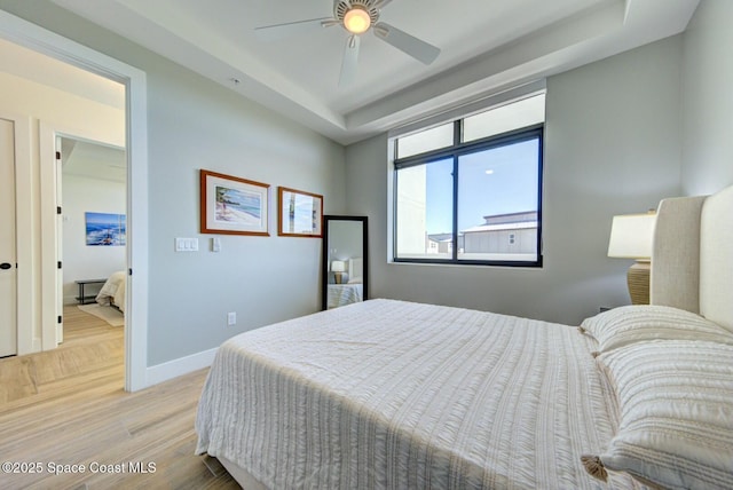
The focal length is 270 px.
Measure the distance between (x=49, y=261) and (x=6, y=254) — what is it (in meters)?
0.28

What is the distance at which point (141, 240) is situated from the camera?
211 centimetres

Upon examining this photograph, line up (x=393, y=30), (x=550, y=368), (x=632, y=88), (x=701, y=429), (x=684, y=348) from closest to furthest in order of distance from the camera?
(x=701, y=429) → (x=684, y=348) → (x=550, y=368) → (x=393, y=30) → (x=632, y=88)

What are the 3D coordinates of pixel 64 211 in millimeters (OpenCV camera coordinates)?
(-5873, -658, 5285)

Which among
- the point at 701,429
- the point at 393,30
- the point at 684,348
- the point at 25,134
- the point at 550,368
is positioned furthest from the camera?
the point at 25,134

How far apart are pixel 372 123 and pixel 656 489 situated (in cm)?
344

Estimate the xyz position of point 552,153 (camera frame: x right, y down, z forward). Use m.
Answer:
(1.62, -0.79, 2.37)

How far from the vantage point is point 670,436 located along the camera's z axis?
49 cm

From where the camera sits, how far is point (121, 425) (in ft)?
5.54

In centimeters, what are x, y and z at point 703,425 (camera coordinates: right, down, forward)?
(61, 33, 50)

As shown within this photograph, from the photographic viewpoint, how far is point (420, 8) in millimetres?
1935

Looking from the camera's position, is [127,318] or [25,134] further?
[25,134]

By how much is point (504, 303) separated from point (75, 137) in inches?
192

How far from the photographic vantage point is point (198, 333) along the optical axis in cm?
249

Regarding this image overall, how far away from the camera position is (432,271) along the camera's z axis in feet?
10.3

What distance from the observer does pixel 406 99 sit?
296 cm

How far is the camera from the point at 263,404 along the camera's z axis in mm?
1060

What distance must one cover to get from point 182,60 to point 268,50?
0.71 m

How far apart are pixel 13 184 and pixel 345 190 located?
343 centimetres

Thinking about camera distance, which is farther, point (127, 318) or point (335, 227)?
point (335, 227)

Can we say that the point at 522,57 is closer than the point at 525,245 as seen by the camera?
Yes

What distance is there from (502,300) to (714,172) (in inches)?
63.2

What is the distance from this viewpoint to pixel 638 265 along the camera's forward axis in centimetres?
185
